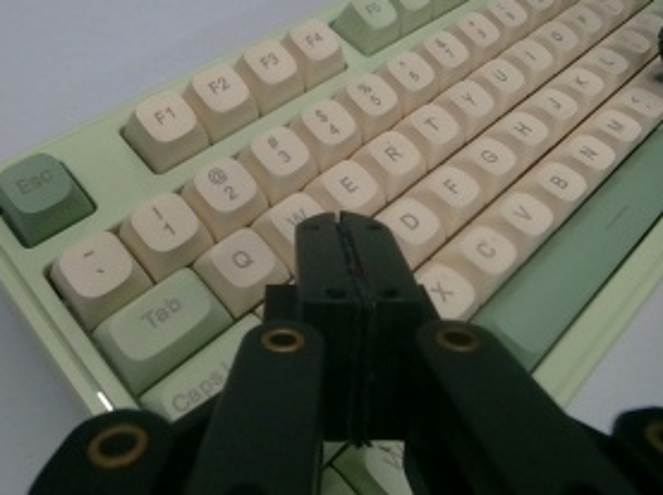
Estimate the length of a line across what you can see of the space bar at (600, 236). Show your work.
Actual size ~ 1.7 cm
Endpoints: (577, 213), (623, 258)
Apparent size = sqrt((623 - 577)**2 + (258 - 213)**2) = 64 px
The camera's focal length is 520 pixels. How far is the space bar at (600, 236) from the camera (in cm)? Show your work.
Depth = focal length * actual size / apparent size = 520 * 1.7 / 64 = 13.8 cm
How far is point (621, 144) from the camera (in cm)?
16.6
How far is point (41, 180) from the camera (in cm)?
12.7
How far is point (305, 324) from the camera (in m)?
0.076
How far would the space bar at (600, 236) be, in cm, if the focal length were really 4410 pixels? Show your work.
Depth = focal length * actual size / apparent size = 4410 * 1.7 / 64 = 117.1 cm
